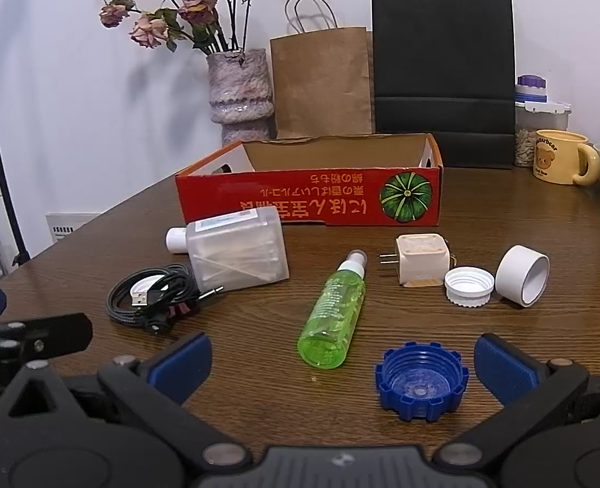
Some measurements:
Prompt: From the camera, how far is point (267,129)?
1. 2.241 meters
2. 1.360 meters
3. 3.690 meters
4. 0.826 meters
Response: 4

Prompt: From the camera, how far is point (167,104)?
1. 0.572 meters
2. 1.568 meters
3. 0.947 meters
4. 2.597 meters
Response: 3

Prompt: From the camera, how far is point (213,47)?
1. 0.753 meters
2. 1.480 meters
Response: 1

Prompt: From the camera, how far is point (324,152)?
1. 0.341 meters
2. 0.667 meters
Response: 2

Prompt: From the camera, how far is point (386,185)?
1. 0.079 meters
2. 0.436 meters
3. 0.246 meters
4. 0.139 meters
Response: 2

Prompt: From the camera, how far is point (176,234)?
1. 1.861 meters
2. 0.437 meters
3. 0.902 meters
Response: 2

